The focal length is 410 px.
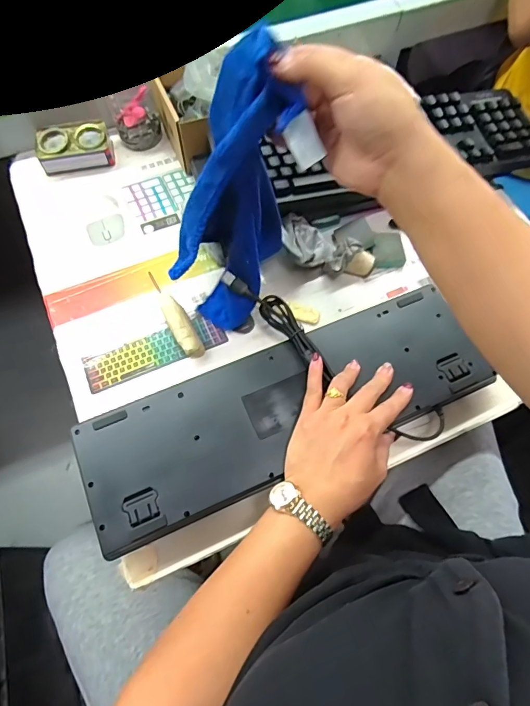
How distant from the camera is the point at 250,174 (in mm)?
360

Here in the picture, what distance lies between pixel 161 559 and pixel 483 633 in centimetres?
31.0

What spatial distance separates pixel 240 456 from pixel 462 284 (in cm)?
25.1

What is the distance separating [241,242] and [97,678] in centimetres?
51.1

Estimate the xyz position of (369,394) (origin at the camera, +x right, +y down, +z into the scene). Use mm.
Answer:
(103, 40, 405)

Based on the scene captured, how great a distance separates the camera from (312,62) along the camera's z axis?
0.28m

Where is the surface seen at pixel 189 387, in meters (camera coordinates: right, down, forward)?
(-0.079, 0.037, 0.437)

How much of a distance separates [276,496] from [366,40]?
2.443 feet

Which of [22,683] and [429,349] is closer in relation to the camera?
[429,349]

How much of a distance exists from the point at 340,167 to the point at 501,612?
11.75 inches

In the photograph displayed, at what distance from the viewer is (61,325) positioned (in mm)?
495

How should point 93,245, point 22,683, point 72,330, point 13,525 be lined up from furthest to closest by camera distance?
point 13,525 > point 22,683 > point 93,245 > point 72,330

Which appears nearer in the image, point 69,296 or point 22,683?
point 69,296

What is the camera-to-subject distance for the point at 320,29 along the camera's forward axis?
0.64 meters

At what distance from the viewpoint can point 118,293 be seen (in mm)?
517

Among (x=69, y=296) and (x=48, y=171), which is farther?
(x=48, y=171)

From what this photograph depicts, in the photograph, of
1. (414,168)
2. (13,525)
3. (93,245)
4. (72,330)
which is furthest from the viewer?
(13,525)

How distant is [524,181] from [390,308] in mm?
698

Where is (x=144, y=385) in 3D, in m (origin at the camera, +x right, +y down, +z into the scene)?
(-0.137, 0.037, 0.471)

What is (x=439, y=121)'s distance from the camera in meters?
0.55

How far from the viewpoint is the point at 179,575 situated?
21.81 inches

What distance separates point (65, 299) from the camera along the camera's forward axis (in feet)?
1.68

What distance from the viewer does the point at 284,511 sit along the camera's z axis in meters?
0.35
